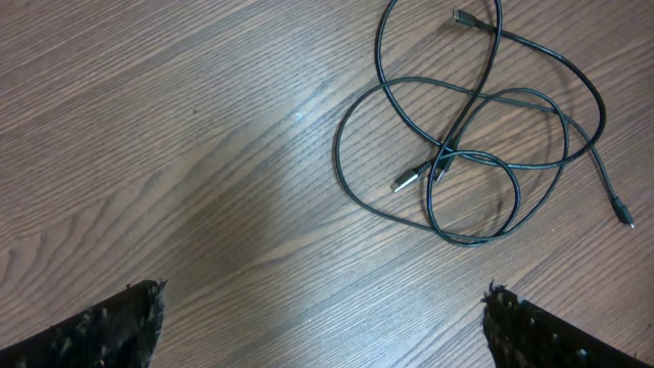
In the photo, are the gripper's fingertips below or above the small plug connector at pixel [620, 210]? Below.
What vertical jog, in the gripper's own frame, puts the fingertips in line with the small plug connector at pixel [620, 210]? Down by 4.6 inches.
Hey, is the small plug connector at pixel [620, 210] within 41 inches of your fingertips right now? Yes.
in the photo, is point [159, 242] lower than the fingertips No.
